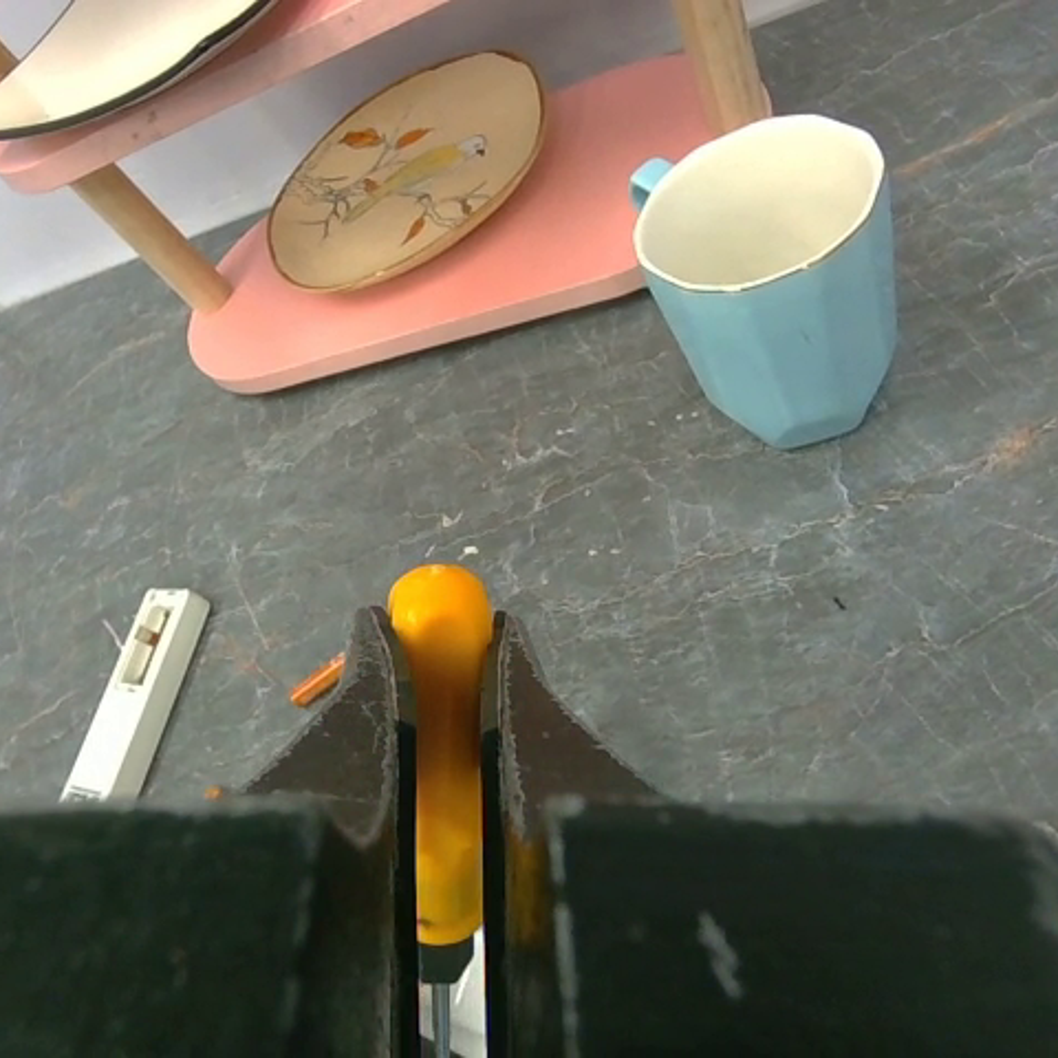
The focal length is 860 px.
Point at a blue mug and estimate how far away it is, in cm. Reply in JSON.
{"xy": [765, 252], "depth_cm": 33.9}
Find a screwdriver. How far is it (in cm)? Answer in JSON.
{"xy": [441, 616], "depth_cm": 12.5}
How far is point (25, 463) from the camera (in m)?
0.680
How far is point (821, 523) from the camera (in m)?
0.342
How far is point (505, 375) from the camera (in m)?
0.471
